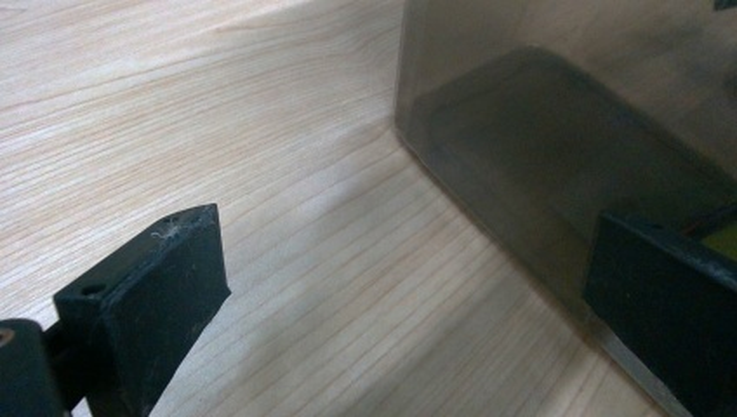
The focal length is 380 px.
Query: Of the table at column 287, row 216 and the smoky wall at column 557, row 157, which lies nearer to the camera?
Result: The smoky wall
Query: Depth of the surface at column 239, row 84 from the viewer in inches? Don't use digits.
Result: Seven inches
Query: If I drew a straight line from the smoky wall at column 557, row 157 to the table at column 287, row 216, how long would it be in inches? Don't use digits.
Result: Four inches
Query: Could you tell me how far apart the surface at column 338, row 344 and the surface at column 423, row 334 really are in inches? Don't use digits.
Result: One inch
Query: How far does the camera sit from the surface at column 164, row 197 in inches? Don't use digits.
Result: Five inches
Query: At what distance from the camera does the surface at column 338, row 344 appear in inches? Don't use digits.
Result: Five inches
